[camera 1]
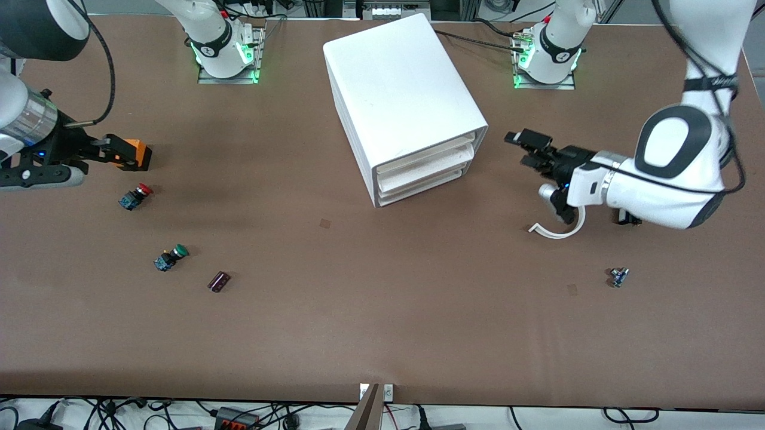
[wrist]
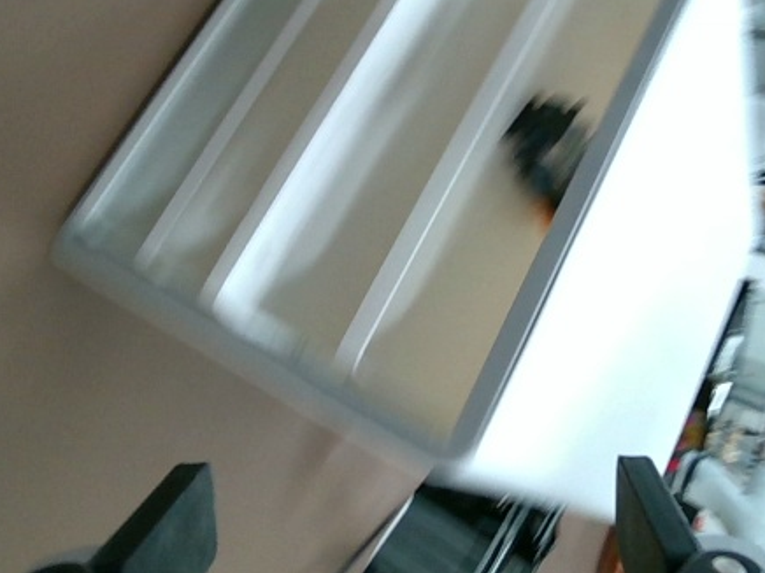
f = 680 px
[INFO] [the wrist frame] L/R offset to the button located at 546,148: right: 5.1 cm
